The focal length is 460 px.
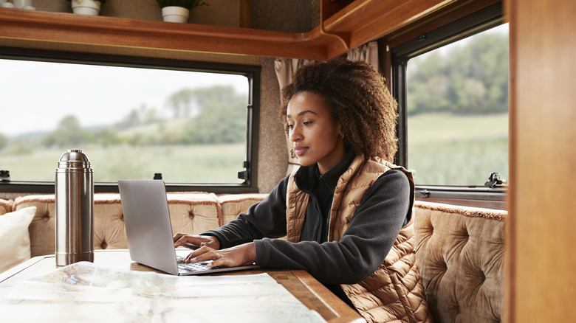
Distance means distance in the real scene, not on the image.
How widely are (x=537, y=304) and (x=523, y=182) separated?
8cm

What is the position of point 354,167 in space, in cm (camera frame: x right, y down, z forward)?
(21, 2, 143)

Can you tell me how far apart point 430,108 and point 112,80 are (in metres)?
1.88

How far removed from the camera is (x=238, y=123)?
3066 mm

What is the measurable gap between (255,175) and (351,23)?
114 cm

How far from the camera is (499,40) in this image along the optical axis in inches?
74.7

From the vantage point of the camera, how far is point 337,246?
114 cm

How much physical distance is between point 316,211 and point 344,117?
1.11ft

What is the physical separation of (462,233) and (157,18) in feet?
7.05

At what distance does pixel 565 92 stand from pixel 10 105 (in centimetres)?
300

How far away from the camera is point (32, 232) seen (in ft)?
7.19

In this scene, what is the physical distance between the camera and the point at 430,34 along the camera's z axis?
221 cm

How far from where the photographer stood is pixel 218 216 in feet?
7.97

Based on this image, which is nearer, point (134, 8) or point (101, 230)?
point (101, 230)

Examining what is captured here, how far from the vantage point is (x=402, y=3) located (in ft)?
6.59

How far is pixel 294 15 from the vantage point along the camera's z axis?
3.06m

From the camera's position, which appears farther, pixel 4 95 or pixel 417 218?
pixel 4 95

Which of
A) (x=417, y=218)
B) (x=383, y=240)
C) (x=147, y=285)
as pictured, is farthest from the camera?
(x=417, y=218)

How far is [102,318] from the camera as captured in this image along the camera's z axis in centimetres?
67

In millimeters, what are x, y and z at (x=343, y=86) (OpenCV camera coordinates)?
(193, -264, 1607)

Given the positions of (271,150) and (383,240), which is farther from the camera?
(271,150)

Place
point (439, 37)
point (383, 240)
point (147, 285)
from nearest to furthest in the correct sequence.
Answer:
point (147, 285) → point (383, 240) → point (439, 37)

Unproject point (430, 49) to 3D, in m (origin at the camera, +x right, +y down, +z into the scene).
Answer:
(0.71, -0.56, 2.29)
